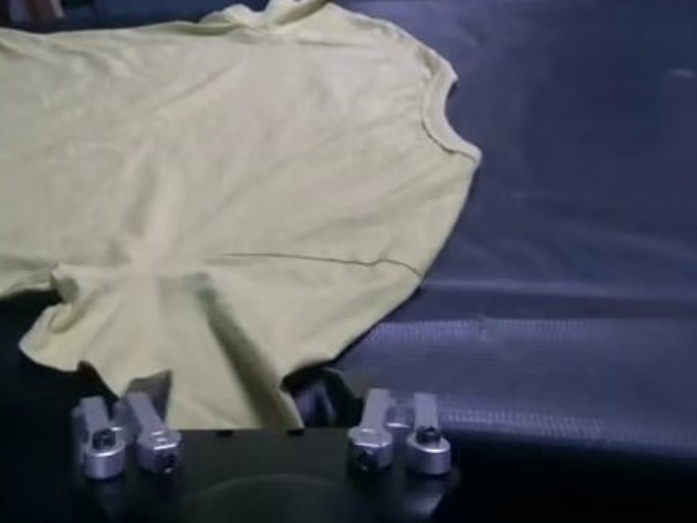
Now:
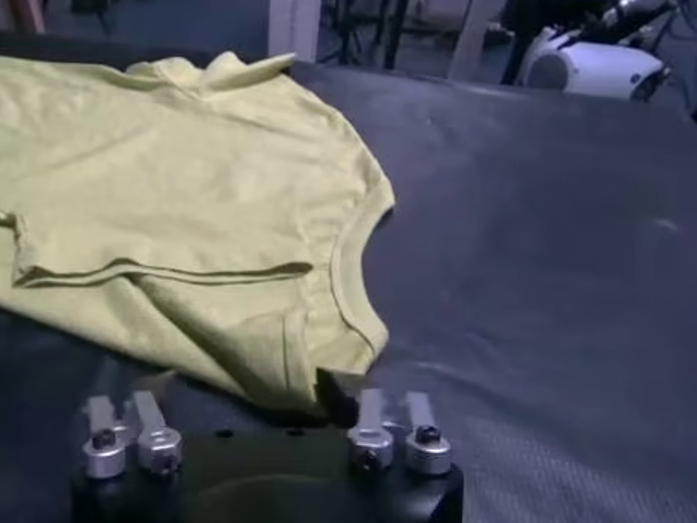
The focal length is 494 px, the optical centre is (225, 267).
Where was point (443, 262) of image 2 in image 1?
[501, 123]
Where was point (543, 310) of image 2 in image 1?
[589, 142]
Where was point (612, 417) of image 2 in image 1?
[655, 199]
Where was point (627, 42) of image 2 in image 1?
out of view
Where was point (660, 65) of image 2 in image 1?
out of view
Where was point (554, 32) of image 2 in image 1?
out of view
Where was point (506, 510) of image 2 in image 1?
[586, 261]
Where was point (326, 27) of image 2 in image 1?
out of view
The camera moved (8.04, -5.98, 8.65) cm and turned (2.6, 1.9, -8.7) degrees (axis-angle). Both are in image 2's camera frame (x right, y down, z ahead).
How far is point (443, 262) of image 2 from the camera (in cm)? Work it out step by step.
In image 1: (501, 123)
Lens distortion: small
With the camera's turn undone = (501, 123) rotated by (-2.6, -1.9, 8.7) degrees = (494, 190)
Disparity in y = 190 - 262 = -72 px
Pixels from centre = 190 - 267 = -77 px
Depth = (focal length * move down - pixels from centre * move ahead) / disparity = (494 * (-5.98) - (-77) * 8.65) / (-72) = (-2954.12 - (-666.05)) / (-72) = -2288.07 / (-72) = 31.8 cm
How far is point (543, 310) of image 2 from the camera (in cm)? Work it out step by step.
In image 1: (589, 142)
Lens distortion: small
With the camera's turn undone = (589, 142) rotated by (-2.6, -1.9, 8.7) degrees = (574, 221)
Disparity in y = 221 - 310 = -89 px
Pixels from centre = 221 - 267 = -46 px
Depth = (focal length * move down - pixels from centre * move ahead) / disparity = (494 * (-5.98) - (-46) * 8.65) / (-89) = (-2954.12 - (-397.9)) / (-89) = -2556.22 / (-89) = 28.7 cm
